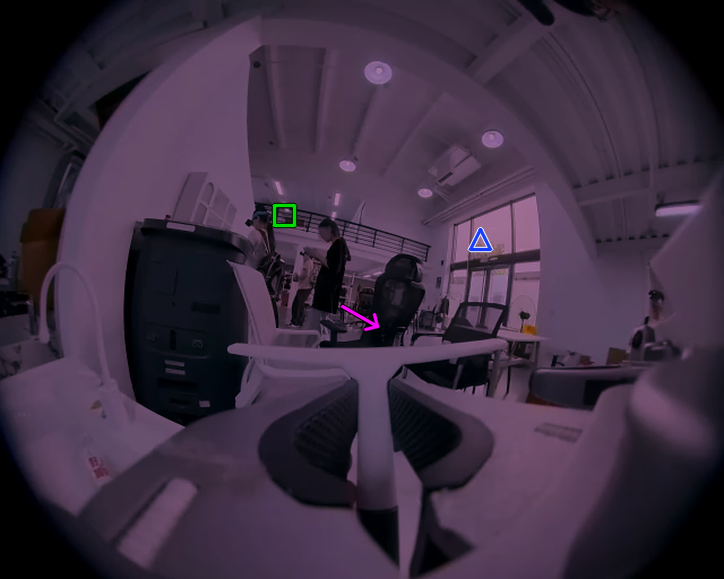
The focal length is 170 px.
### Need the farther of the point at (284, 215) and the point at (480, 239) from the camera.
The point at (284, 215)

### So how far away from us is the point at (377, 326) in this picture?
About 0.99 m

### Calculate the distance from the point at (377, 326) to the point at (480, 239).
About 5.59 m

